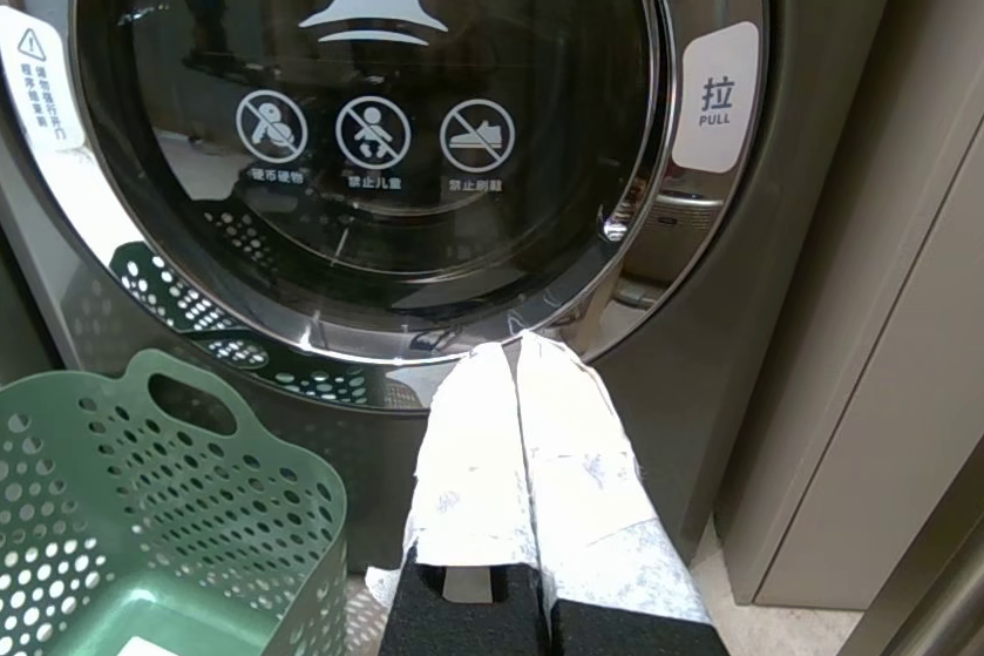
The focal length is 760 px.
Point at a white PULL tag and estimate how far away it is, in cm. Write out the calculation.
Location: (719, 95)
Edge pixels: (708, 173), (726, 27)
Size in pixels = sqrt((726 - 708)**2 + (173 - 27)**2) = 147 px
True size ~ 9.5 cm
Depth = focal length * true size / size in pixels = 760 * 9.5 / 147 = 49.1 cm
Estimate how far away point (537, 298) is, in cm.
63.2
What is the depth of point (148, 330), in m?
0.692
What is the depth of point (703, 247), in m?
0.586
